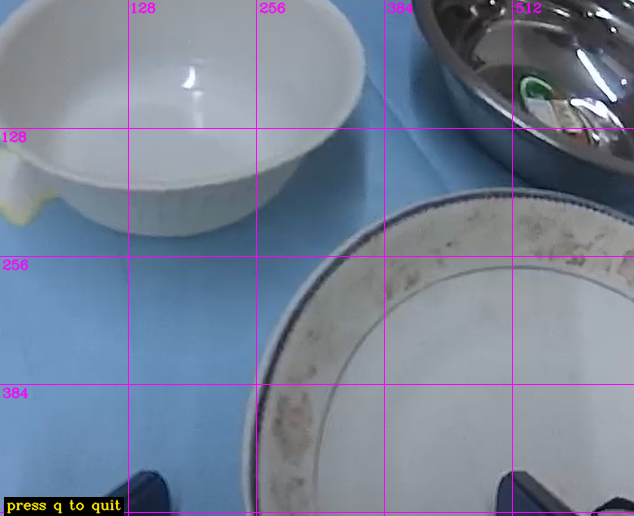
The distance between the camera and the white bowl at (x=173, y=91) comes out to 23.9 centimeters.
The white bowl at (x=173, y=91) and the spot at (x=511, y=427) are 16.5 centimeters apart.
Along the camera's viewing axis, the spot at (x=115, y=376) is 17.7 centimeters out.
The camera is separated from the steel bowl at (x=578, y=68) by 27.4 centimeters.
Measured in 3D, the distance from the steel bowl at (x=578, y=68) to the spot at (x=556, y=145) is 10.2 centimeters.
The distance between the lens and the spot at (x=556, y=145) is 19.6 centimeters.
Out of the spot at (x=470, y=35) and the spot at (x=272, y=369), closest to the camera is the spot at (x=272, y=369).
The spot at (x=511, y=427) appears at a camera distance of 18.2 centimeters.
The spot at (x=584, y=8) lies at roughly 27.2 centimeters from the camera.
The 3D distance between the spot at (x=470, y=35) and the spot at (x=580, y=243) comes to 10.5 centimeters.
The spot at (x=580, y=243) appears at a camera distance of 20.2 centimeters.
